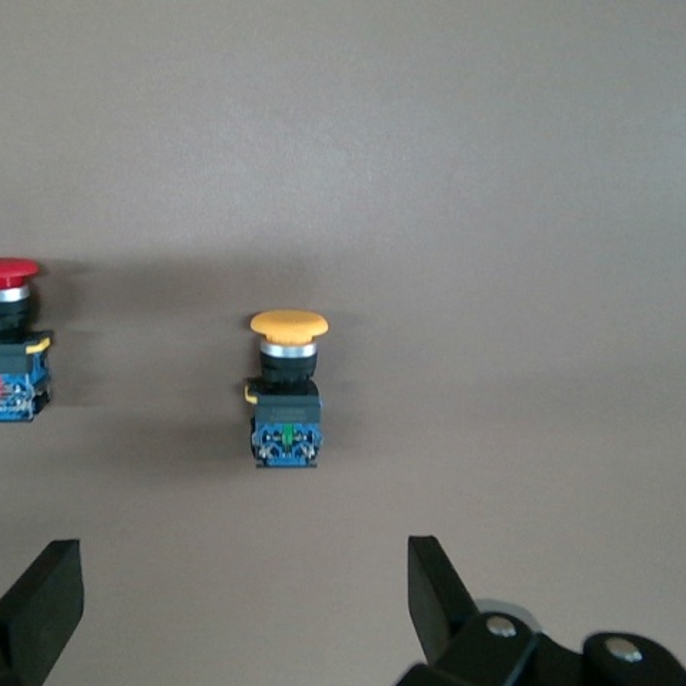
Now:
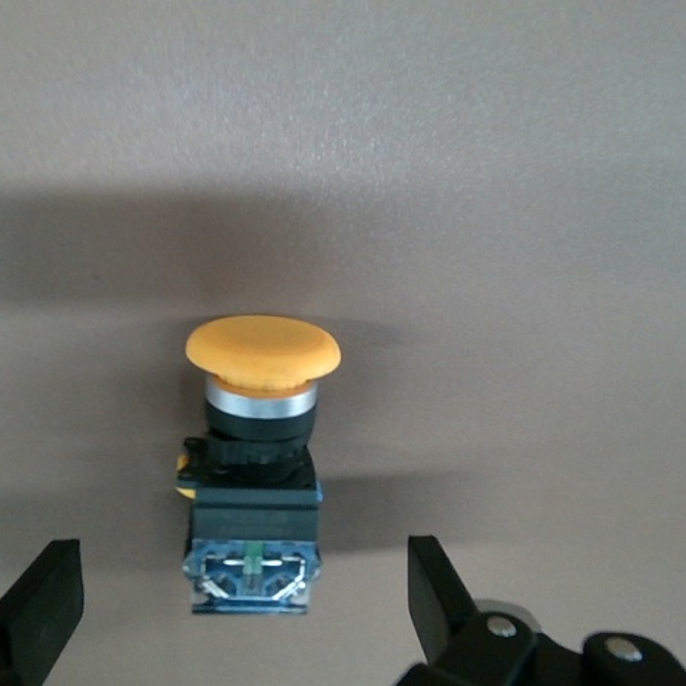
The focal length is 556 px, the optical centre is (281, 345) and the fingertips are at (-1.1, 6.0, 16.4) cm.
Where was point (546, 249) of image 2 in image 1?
[462, 271]
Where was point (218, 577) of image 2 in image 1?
[269, 446]
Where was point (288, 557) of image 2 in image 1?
[306, 434]
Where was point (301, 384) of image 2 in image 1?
[309, 339]
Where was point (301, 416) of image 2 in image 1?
[309, 357]
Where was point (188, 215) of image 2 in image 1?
[247, 260]
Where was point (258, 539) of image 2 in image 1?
[290, 423]
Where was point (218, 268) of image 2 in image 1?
[263, 285]
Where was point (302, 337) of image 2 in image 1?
[309, 317]
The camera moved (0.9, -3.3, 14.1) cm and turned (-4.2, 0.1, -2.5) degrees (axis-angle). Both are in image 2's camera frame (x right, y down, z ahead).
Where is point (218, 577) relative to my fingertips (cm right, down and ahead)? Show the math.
In image 1: (269, 446)
Lens distortion: small
Corrected for the turn = (269, 446) rotated by (4.2, -0.1, 2.5) degrees = (265, 404)
Disparity in y = 404 - 577 = -173 px
Pixels from centre = 404 - 345 = 59 px
Depth = (focal length * move down - pixels from centre * move ahead) / disparity = (556 * (-3.3) - 59 * 14.1) / (-173) = (-1834.8 - 831.9) / (-173) = -2666.7 / (-173) = 15.4 cm
Right of the camera = (x - centre x) * depth / focal length = (218 - 281) * 15.4 / 556 = -1.7 cm
Down from the camera = (y - centre y) * depth / focal length = (577 - 345) * 15.4 / 556 = 6.4 cm
Offset = (right, down, depth) - fingertips = (-1.7, 6.4, 15.4) - (-1.1, 6.0, 16.4) = (-0.6, 0.4, -1.0) cm
Would closing now pinch that exact spot? yes
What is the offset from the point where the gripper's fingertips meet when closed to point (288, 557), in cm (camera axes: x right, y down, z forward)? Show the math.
In image 1: (306, 434)
Lens distortion: small
Corrected for the turn = (306, 434) rotated by (4.2, -0.1, 2.5) degrees = (302, 394)
Disparity in y = 394 - 557 = -163 px
Pixels from centre = 394 - 345 = 49 px
Depth = (focal length * move down - pixels from centre * move ahead) / disparity = (556 * (-3.3) - 49 * 14.1) / (-163) = (-1834.8 - 690.9) / (-163) = -2525.7 / (-163) = 15.5 cm
Right of the camera = (x - centre x) * depth / focal length = (288 - 281) * 15.5 / 556 = 0.2 cm
Down from the camera = (y - centre y) * depth / focal length = (557 - 345) * 15.5 / 556 = 5.9 cm
Offset = (right, down, depth) - fingertips = (0.2, 5.9, 15.5) - (-1.1, 6.0, 16.4) = (1.3, -0.1, -0.9) cm
Would closing now pinch that exact spot? yes
